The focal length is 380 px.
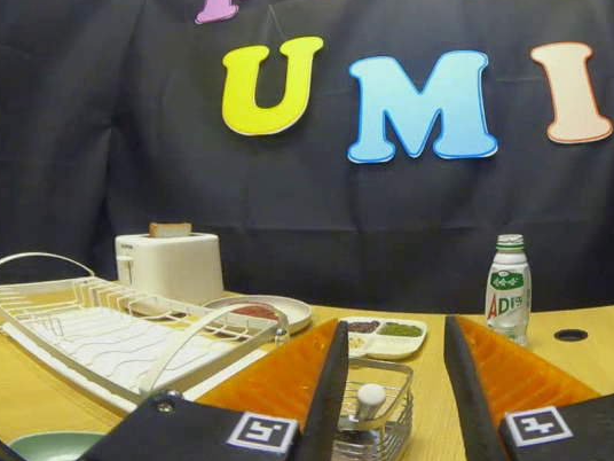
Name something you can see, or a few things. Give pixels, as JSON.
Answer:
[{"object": "wire basket", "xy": [374, 436]}]

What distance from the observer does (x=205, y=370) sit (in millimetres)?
292

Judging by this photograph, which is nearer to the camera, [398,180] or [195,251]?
[195,251]

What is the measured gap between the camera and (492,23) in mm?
698

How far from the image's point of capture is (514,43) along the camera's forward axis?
2.233ft

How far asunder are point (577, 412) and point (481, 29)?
0.954 m

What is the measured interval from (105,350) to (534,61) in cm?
104.4

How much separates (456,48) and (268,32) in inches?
20.71

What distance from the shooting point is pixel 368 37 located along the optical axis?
814 mm

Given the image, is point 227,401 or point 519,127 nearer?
point 227,401

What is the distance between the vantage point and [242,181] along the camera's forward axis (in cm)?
94.8

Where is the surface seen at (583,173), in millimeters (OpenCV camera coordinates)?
(588, -123, 639)

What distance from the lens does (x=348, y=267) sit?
2.809 ft

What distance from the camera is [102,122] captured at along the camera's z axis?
1.069m

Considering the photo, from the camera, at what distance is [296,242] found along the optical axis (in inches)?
35.45

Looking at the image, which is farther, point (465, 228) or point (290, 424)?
point (465, 228)

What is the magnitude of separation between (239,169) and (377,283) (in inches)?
18.53

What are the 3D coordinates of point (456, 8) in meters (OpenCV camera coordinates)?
(0.349, -0.635, 0.727)
